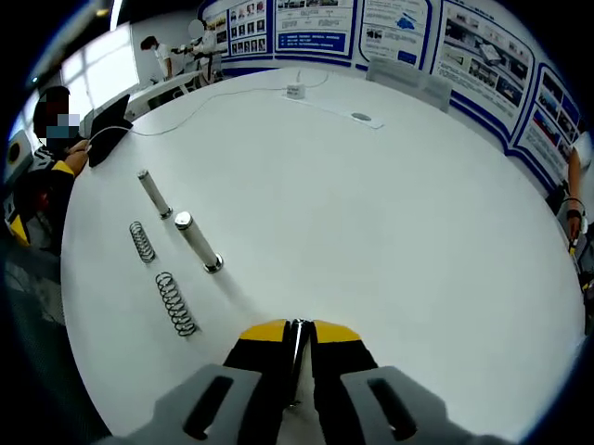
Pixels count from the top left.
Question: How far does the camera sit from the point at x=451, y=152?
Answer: About 29.6 centimeters

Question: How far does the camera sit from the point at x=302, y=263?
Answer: About 14.9 centimeters

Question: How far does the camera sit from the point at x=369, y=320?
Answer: About 12.3 centimeters

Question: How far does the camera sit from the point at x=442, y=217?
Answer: About 18.4 centimeters

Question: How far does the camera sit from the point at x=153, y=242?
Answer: About 15.3 centimeters

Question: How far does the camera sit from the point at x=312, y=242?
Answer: About 16.0 centimeters

